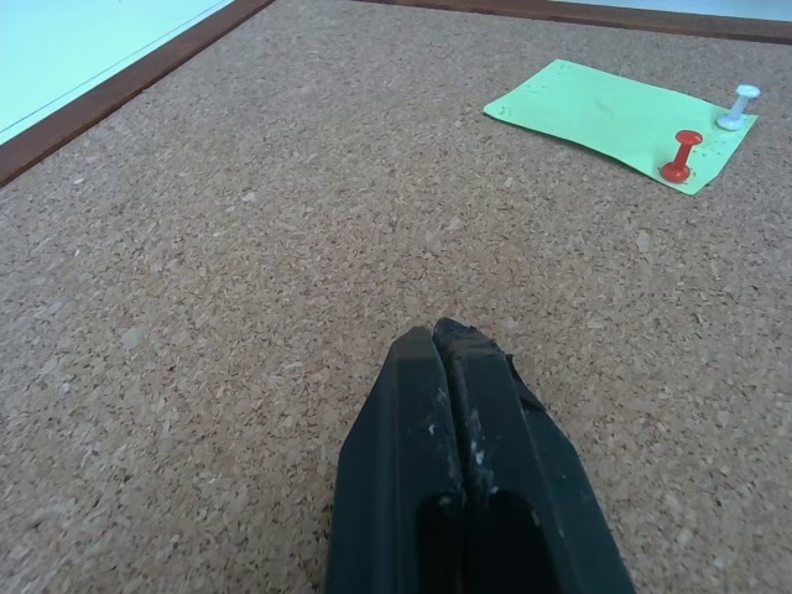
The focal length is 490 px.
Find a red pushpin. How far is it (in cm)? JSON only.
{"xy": [680, 156], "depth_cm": 13.8}
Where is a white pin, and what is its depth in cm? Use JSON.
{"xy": [741, 104], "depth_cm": 15.2}
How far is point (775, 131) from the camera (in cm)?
15.6
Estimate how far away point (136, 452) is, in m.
0.096
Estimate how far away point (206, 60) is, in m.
0.209
